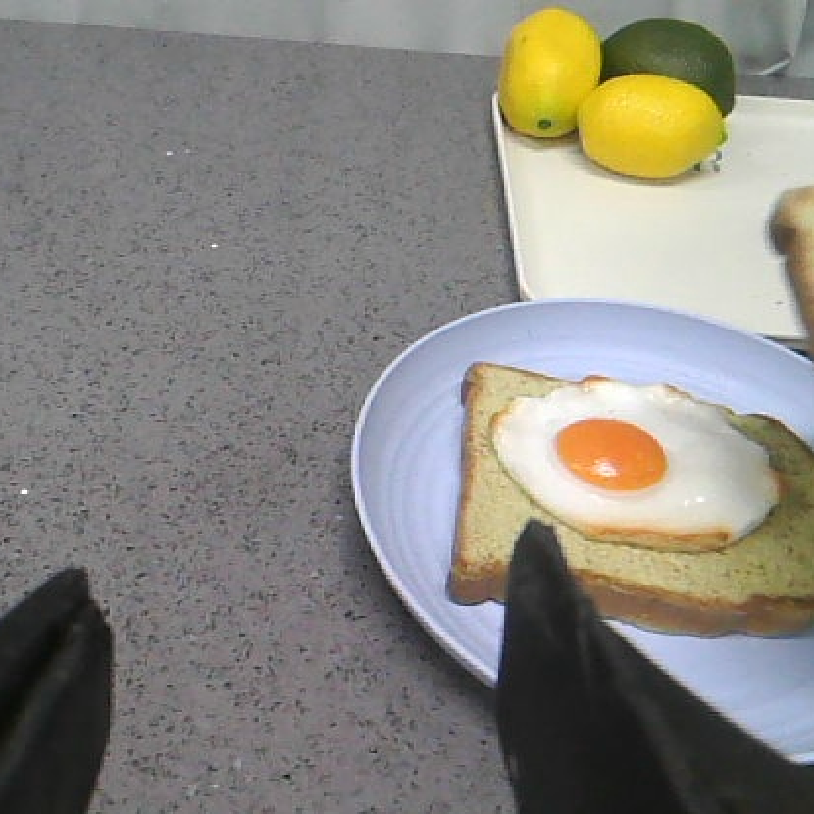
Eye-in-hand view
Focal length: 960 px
Any idea how wide the fried egg is in centimetres? Leave out the unit.

10.4

Need the farther of the fried egg and the white tray @ x=683, y=244 from the camera.

white tray

